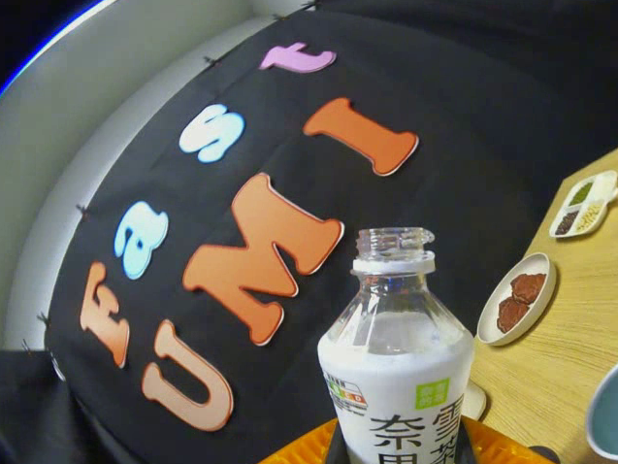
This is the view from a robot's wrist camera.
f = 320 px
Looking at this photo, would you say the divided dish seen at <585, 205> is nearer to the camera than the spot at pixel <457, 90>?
Yep.

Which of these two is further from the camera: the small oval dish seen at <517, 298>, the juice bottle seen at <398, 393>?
small oval dish

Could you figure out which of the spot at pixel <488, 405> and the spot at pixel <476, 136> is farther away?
spot at pixel <476, 136>

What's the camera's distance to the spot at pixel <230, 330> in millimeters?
711

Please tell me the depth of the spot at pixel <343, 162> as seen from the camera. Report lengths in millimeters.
782

